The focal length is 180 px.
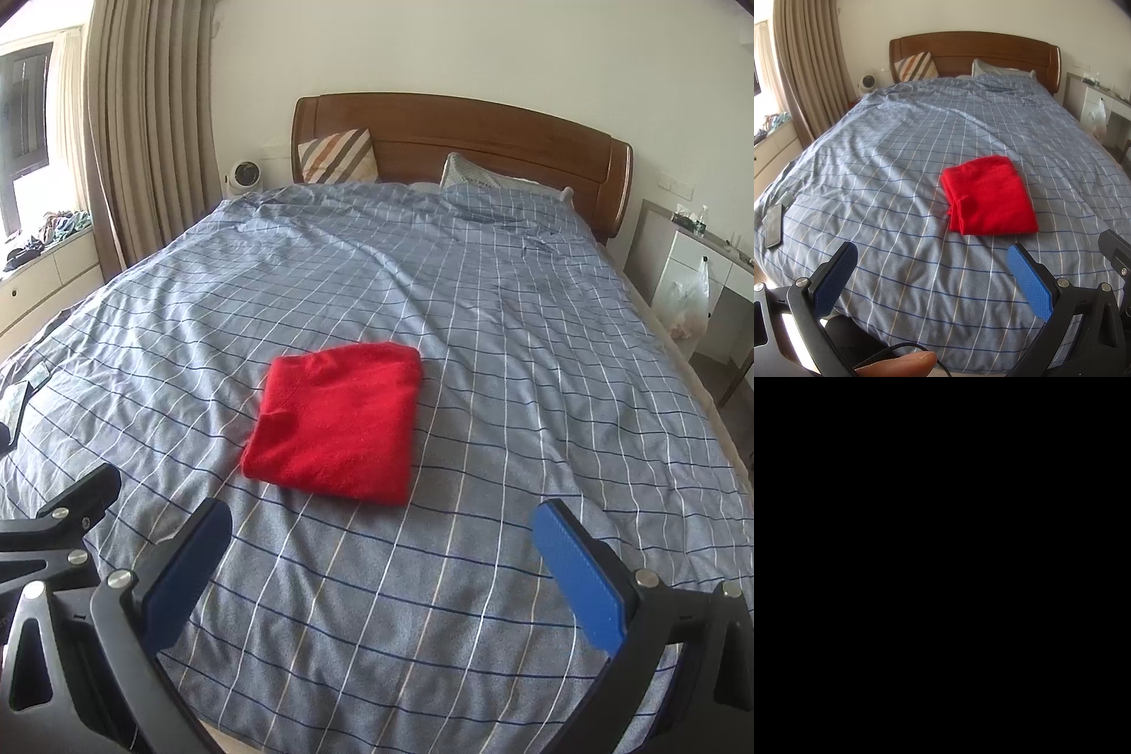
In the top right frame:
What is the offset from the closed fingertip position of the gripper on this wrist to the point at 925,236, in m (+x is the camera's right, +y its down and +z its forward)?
(-0.025, 0.057, 0.217)

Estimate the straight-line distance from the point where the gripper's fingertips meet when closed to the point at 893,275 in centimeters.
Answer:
21.0

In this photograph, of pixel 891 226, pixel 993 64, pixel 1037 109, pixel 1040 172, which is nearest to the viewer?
pixel 891 226

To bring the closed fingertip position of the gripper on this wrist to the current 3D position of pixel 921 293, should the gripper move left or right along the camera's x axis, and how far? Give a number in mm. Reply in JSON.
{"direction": "left", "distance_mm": 26}

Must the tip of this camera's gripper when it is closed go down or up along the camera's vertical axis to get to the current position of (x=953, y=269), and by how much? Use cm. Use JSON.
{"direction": "down", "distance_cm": 10.7}

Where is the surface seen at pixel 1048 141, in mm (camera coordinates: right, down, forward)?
(448, -199, 633)

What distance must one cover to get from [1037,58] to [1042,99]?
73.4cm

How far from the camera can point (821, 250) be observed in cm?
31.3

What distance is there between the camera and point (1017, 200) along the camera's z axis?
356 millimetres

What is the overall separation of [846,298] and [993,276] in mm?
275

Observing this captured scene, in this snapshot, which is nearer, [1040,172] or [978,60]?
[1040,172]

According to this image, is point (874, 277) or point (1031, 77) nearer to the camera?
point (874, 277)

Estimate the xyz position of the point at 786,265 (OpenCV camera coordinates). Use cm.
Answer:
(-38.3, 19.1, 28.1)

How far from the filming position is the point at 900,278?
282 mm

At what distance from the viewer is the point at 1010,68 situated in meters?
1.384

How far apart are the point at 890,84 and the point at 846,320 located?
224.6 centimetres

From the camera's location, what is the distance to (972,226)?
1.038 ft

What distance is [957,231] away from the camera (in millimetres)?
349

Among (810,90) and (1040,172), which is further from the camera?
(810,90)

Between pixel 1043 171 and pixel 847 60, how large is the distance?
2517mm

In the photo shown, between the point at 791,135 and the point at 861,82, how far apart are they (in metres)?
0.985

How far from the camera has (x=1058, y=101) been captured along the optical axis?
1.605m

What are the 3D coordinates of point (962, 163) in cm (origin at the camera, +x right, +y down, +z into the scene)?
(6.0, -7.4, 52.5)

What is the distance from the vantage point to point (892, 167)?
0.505m

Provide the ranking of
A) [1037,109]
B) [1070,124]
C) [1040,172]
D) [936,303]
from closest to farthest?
[936,303], [1040,172], [1070,124], [1037,109]

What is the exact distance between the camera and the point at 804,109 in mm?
1298

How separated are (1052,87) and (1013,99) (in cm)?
88.8
